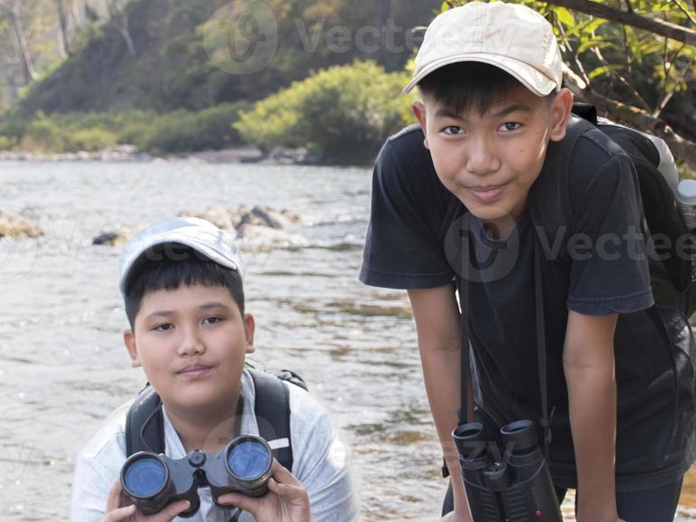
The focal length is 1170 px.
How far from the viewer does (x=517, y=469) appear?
2233 millimetres

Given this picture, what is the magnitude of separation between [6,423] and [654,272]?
18.5 ft

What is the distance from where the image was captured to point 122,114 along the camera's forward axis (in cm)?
5925

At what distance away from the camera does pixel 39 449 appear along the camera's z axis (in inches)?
262

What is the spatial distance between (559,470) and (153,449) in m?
0.85

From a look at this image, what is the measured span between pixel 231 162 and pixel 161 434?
39.1 m

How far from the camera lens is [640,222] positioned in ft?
7.25

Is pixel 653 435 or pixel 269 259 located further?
pixel 269 259

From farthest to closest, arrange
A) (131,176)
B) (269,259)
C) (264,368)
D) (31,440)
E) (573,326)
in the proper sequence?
(131,176), (269,259), (31,440), (264,368), (573,326)

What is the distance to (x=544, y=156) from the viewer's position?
2.26 metres

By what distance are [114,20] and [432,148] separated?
7131 cm

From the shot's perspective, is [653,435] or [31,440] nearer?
[653,435]

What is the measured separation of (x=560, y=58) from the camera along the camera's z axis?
7.44ft

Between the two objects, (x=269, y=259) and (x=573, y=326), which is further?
(x=269, y=259)

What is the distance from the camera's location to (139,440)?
244 cm

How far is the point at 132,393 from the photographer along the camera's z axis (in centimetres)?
805

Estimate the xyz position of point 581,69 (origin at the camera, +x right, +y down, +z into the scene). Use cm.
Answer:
(69, -57, 350)

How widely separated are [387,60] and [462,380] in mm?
45828

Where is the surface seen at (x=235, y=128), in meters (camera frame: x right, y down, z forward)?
(-4.52, -5.31, 46.76)

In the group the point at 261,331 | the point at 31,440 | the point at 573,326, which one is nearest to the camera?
the point at 573,326

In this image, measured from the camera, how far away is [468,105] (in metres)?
2.19

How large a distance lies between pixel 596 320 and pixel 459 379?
1.19ft

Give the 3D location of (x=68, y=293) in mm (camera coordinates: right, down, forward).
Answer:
(-2996, 350, 12422)
